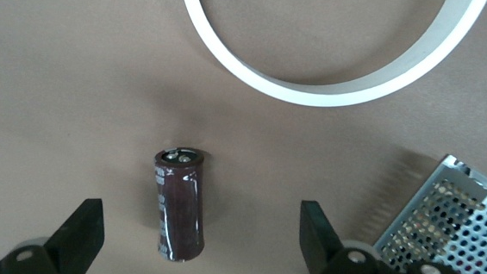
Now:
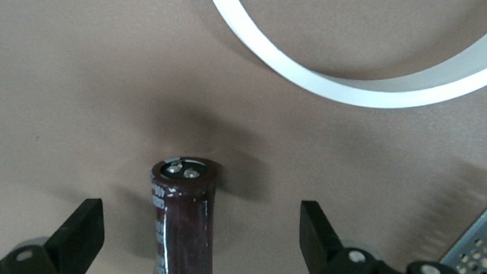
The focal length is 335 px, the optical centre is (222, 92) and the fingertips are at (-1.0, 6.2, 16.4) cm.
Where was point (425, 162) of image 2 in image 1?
[370, 148]
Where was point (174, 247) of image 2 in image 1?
[172, 214]
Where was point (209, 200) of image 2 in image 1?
[198, 179]
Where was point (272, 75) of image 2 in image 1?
[246, 83]
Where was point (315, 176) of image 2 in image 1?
[283, 160]
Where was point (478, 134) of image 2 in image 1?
[410, 125]
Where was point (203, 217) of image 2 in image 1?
[194, 191]
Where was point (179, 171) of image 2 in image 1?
[175, 158]
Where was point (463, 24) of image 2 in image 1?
[393, 39]
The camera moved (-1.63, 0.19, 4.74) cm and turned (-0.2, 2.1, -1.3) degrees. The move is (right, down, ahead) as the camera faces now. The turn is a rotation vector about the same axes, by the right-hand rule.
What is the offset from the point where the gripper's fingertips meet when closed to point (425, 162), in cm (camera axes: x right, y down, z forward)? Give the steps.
In image 1: (370, 148)
Lens distortion: small
Without the rotation = (370, 148) rotated by (0.2, -2.1, 1.3) degrees = (354, 149)
Parallax in x = 354 - 425 = -71 px
Pixels from centre = 354 - 222 = 132 px
Depth = (focal length * move right - pixels from centre * move ahead) / parallax = (335 * (-1.63) - 132 * 4.74) / (-71) = (-546.05 - 625.68) / (-71) = -1171.73 / (-71) = 16.5 cm
Right of the camera = (x - centre x) * depth / focal length = (425 - 222) * 16.5 / 335 = 10.0 cm
Down from the camera = (y - centre y) * depth / focal length = (162 - 92) * 16.5 / 335 = 3.4 cm
Offset = (right, down, depth) - fingertips = (10.0, 3.4, 16.5) - (-1.0, 6.2, 16.4) = (11.0, -2.8, 0.1) cm
Between the fingers? no
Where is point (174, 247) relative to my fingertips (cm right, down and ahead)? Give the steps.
In image 1: (172, 214)
Lens distortion: small
Without the rotation = (172, 214) rotated by (0.2, -2.1, 1.3) degrees = (157, 212)
Parallax in y = 212 - 247 = -35 px
Pixels from centre = 212 - 92 = 120 px
Depth = (focal length * move down - pixels from centre * move ahead) / parallax = (335 * 0.19 - 120 * 4.74) / (-35) = (63.65 - 568.8) / (-35) = -505.15 / (-35) = 14.4 cm
Right of the camera = (x - centre x) * depth / focal length = (174 - 222) * 14.4 / 335 = -2.1 cm
Down from the camera = (y - centre y) * depth / focal length = (247 - 92) * 14.4 / 335 = 6.7 cm
Offset = (right, down, depth) - fingertips = (-2.1, 6.7, 14.4) - (-1.0, 6.2, 16.4) = (-1.1, 0.5, -2.0) cm
Between the fingers? yes
